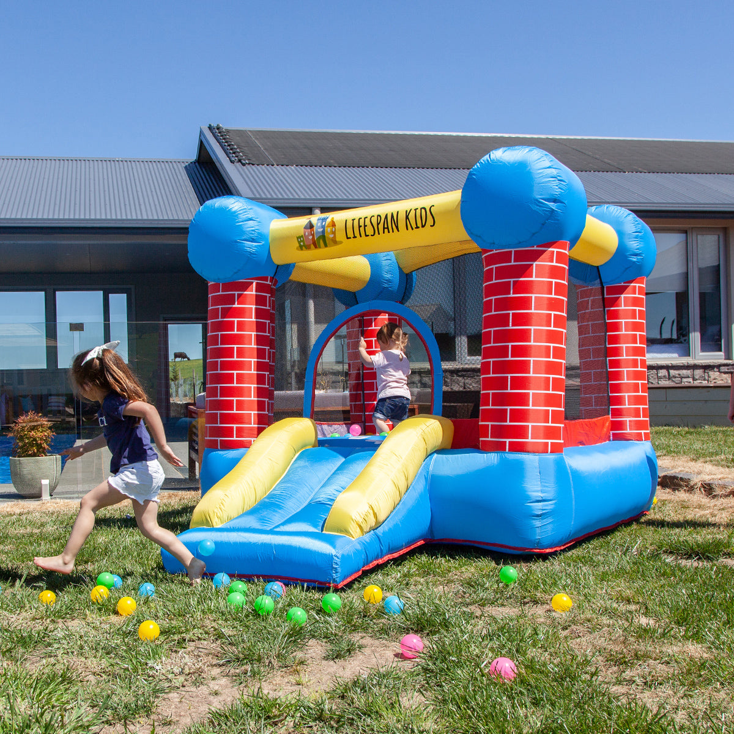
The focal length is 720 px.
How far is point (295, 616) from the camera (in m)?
3.338
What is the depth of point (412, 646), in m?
3.014
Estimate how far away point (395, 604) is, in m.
3.539
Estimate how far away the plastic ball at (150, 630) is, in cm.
316.2
